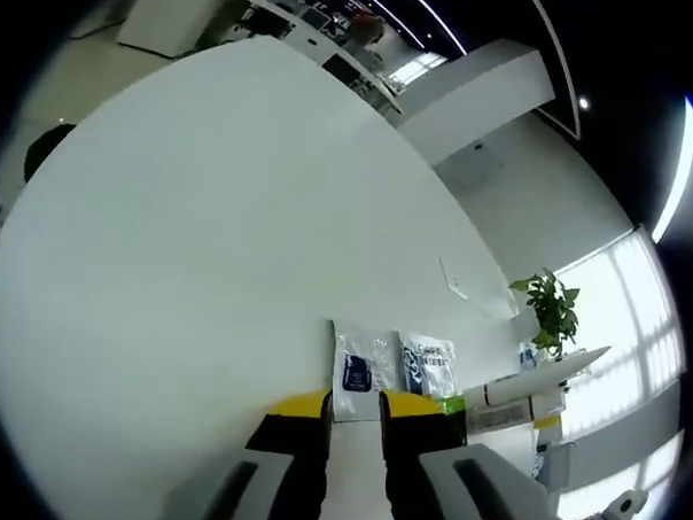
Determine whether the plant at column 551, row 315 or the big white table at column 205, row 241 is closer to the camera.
The big white table
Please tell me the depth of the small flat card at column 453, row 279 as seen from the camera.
37.5 cm
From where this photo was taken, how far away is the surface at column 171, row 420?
5.9 cm
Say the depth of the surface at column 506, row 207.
237.2 cm
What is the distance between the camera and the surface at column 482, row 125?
203.5 cm
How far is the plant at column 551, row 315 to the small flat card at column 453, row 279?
79.5 cm
